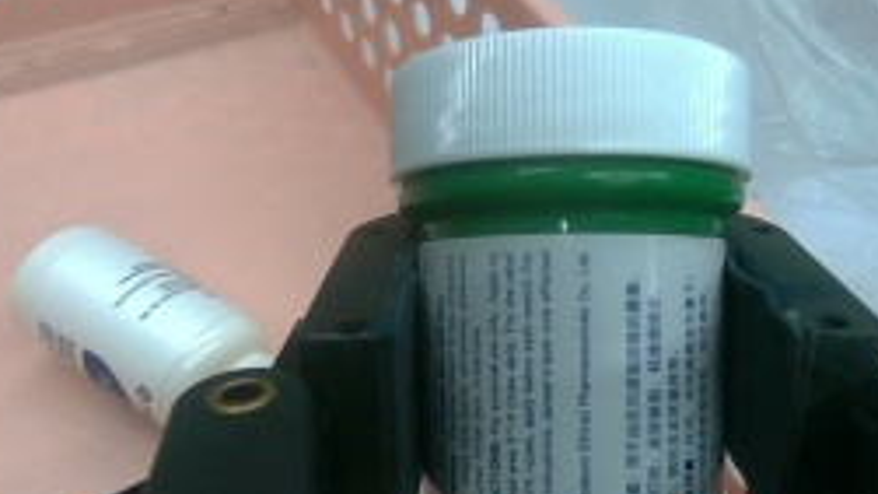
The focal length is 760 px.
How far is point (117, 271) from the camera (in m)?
0.168
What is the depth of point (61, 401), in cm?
18.2
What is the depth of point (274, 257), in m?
0.212
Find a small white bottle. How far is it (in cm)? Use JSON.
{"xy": [138, 324], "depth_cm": 16.2}
